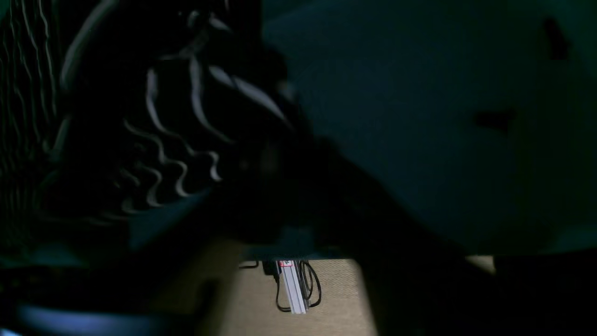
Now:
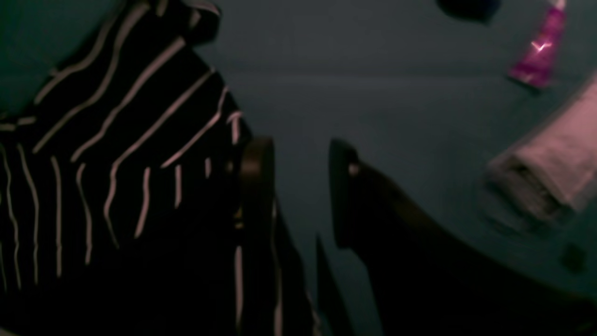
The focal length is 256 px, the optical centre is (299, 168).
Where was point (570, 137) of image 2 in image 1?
out of view
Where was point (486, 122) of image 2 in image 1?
out of view
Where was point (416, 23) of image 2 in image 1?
out of view
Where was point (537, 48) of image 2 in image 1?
out of view
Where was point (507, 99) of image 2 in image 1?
out of view
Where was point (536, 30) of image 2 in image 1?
out of view
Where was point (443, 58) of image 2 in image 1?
out of view
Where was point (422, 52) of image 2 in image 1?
out of view
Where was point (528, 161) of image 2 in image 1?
out of view
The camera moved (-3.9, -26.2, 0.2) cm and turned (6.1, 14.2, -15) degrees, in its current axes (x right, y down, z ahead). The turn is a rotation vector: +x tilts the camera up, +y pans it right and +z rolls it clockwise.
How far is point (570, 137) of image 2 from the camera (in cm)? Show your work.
In image 1: out of view, so can't triangulate
Depth ≈ 17.2 cm
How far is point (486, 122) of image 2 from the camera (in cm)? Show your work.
In image 1: out of view, so can't triangulate
Depth ≈ 19.0 cm
